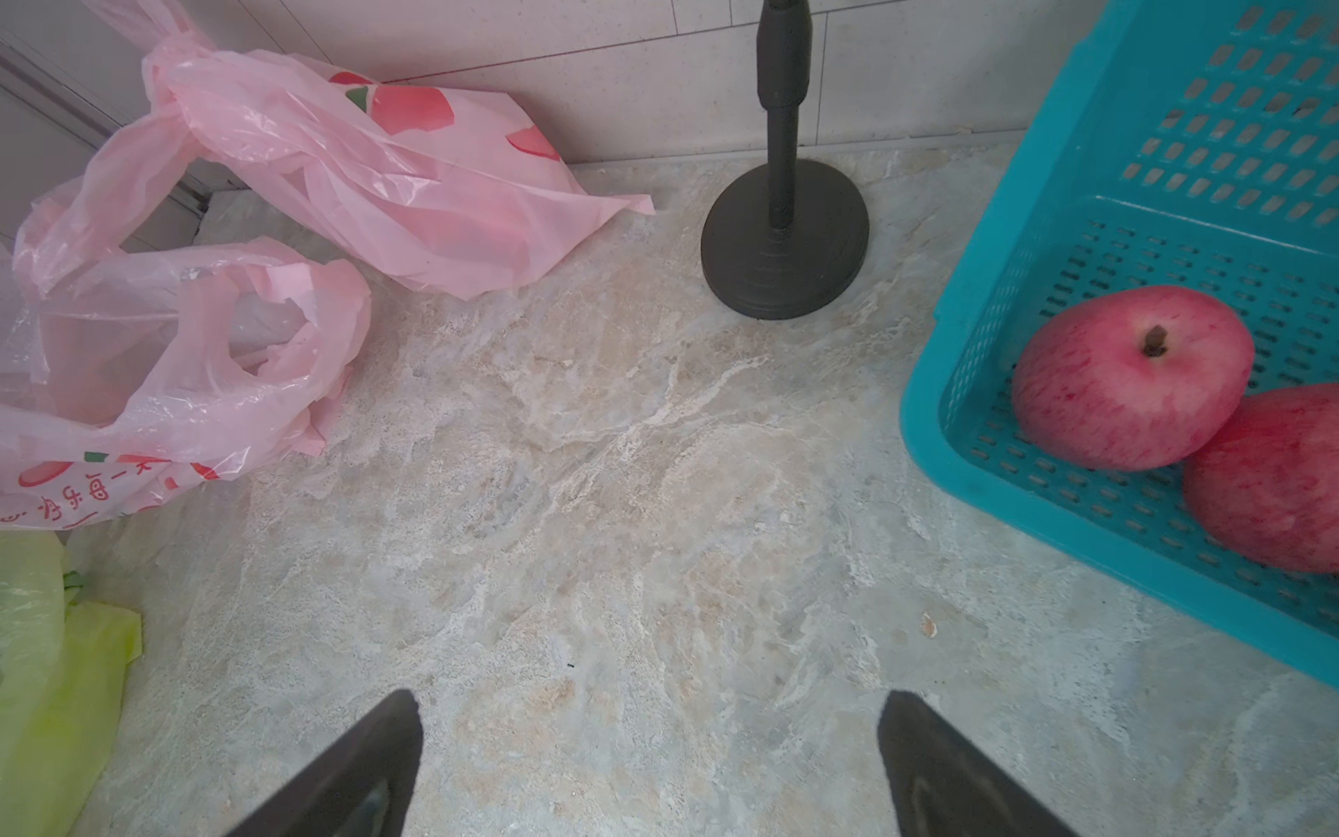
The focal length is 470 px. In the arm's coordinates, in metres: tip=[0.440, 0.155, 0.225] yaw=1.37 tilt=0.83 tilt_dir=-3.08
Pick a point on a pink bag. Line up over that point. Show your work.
Pink bag: at (406, 183)
Going straight down, the gripper lands at: (746, 643)
Gap right in the image ≈ -0.187 m
Gap up in the image ≈ 0.254 m
Image right, in the arm's axes = (cos(yaw), sin(yaw)) = (cos(1.37), sin(1.37)) = (0.199, 0.980)
Image up, in the arm's axes = (-sin(yaw), cos(yaw)) = (-0.980, 0.199)
Move = gap right × image right + gap up × image up = -0.187 × (0.199, 0.980) + 0.254 × (-0.980, 0.199) = (-0.286, -0.133) m
Target = tip + move = (0.440, 0.155) + (-0.286, -0.133) = (0.154, 0.022) m
Distance to move = √((-0.286)² + (-0.133)²) = 0.315 m
Lined up to begin with (within 0.02 m)? 0.315 ≥ 0.02, so no
